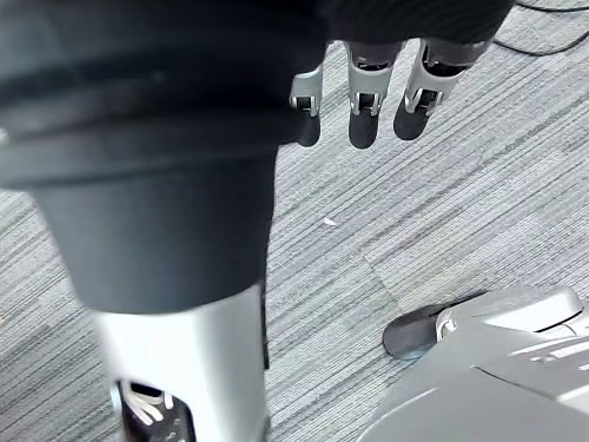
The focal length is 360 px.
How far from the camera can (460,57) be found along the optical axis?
0.345 ft

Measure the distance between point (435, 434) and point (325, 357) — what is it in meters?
0.50

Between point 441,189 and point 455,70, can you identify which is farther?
point 441,189

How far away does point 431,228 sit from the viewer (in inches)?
23.45

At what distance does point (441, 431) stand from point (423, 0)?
0.455 ft

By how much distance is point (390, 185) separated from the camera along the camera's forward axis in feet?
2.04

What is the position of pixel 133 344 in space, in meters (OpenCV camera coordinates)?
(-0.028, 0.021, 0.062)

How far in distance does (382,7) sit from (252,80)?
0.112 ft

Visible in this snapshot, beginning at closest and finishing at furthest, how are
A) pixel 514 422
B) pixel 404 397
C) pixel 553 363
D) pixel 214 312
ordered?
pixel 214 312, pixel 514 422, pixel 553 363, pixel 404 397

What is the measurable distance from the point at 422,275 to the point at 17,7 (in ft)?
2.01

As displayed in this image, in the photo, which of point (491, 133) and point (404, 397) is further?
point (491, 133)

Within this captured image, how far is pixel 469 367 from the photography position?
200mm

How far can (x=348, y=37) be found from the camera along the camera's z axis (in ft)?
0.26

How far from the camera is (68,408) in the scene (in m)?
0.69

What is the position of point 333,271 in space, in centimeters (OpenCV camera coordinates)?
(7.1, 9.1, 62.6)

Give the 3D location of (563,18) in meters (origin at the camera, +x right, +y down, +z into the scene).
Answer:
(0.471, -0.355, 0.596)

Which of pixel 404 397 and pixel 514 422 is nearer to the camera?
pixel 514 422

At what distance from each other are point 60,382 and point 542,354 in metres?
0.84

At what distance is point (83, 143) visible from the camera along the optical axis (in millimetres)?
51

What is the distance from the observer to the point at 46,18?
0.145 ft

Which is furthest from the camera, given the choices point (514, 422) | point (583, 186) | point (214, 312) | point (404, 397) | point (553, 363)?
point (583, 186)

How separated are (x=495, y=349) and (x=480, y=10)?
21.3 cm

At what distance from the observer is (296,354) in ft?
2.02
